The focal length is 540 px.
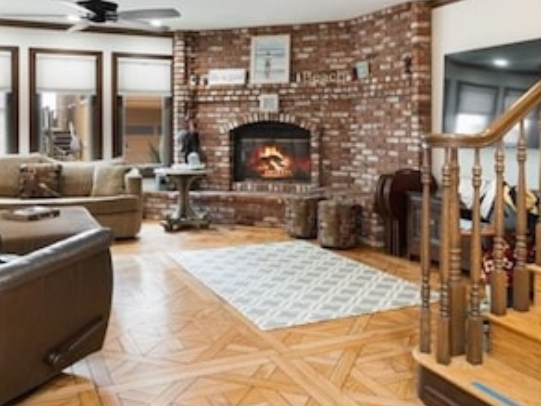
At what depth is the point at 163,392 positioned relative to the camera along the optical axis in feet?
8.63

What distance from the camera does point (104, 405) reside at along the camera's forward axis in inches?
98.5

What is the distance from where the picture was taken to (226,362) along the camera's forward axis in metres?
2.96

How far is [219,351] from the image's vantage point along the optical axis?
3.10 m

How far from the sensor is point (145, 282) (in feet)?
14.4

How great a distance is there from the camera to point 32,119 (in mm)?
6564

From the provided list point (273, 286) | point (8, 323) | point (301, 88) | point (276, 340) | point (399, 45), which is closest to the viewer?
point (8, 323)

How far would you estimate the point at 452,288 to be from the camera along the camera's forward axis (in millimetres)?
2421

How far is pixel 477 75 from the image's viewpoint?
4.80 metres

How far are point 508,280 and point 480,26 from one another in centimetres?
295

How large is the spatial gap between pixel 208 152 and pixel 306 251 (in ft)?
7.59

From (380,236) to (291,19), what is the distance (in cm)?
273

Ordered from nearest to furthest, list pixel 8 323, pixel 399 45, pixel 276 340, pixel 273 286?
pixel 8 323 → pixel 276 340 → pixel 273 286 → pixel 399 45

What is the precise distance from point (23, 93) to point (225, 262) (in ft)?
11.6

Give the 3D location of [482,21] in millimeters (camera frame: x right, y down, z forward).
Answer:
(1928, -1661, 4808)

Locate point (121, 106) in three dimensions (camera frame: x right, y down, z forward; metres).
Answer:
(-1.97, -1.29, 7.02)

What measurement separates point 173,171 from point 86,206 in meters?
1.10

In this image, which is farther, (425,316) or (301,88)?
(301,88)

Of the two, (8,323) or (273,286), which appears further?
(273,286)

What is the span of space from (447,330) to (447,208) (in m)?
0.53

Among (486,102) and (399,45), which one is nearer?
(486,102)

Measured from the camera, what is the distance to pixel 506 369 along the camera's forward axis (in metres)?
2.40

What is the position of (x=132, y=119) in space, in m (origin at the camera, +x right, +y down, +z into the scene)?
(-1.85, -1.14, 7.16)
